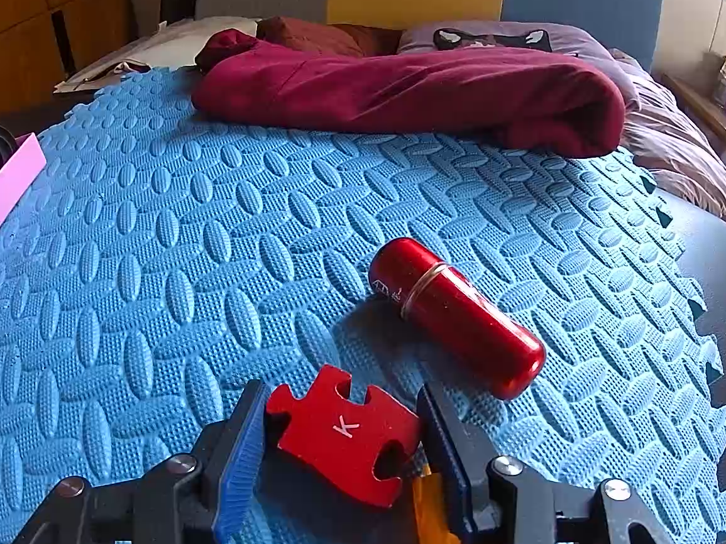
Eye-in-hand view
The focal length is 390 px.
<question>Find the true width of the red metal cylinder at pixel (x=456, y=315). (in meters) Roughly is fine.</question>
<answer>That'd be about 0.02 m.</answer>
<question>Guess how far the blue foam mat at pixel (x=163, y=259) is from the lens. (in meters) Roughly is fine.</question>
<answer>Looks like 0.17 m.</answer>
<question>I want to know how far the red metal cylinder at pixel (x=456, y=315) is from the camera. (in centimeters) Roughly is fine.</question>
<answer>It's 12 cm away.</answer>
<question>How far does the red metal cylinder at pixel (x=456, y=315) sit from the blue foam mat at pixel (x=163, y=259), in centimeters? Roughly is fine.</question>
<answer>It's about 13 cm.</answer>
